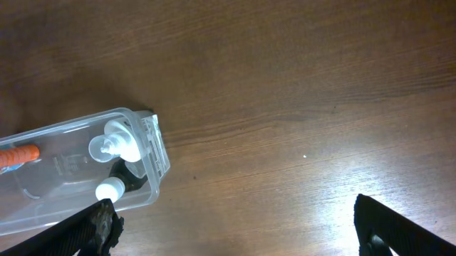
The along-axis distance from the fingertips to the orange tube works out to 24 cm.
For alignment with the bottle cap @ (110, 189), the direction of travel is left.
Aligning the TCP with the orange tube requires a shift to the left.
The camera sees the bottle cap @ (110, 189) at a depth of 29 cm.
